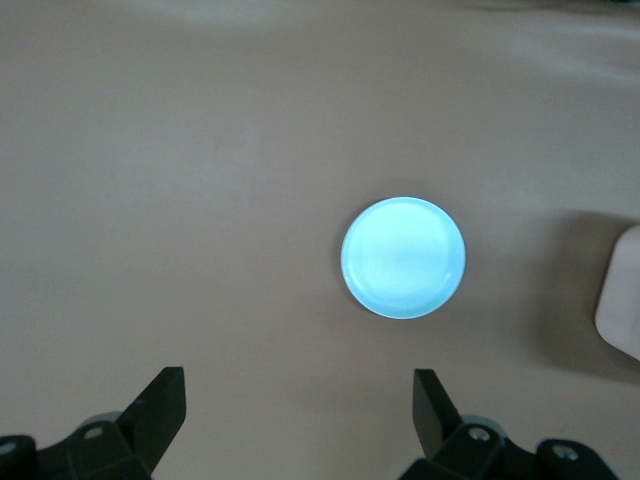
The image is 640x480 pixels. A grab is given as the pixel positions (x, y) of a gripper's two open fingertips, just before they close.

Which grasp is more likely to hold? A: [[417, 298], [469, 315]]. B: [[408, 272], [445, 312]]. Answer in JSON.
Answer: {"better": "B", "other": "finger_hits_object"}

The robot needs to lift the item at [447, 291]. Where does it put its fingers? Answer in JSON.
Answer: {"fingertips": [[409, 276], [463, 288]]}

